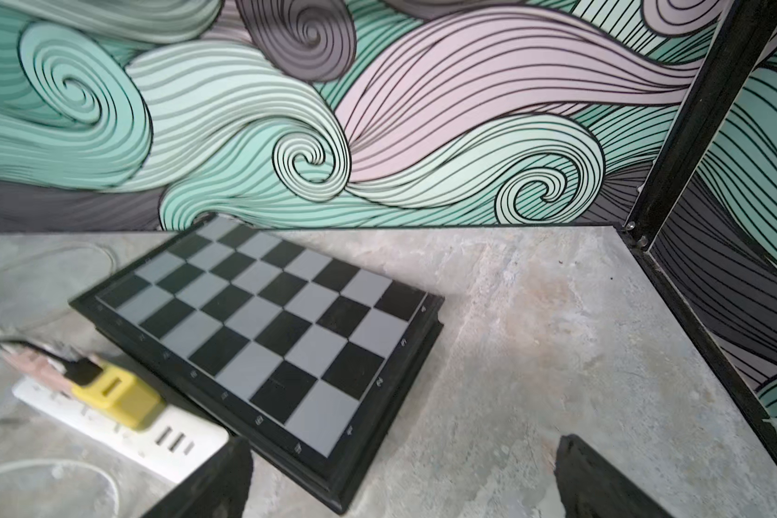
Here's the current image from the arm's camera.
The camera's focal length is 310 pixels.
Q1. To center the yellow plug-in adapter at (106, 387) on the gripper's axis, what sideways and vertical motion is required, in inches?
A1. 8 in left / 3 in down

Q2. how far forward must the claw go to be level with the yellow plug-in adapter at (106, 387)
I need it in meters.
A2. 0.11 m

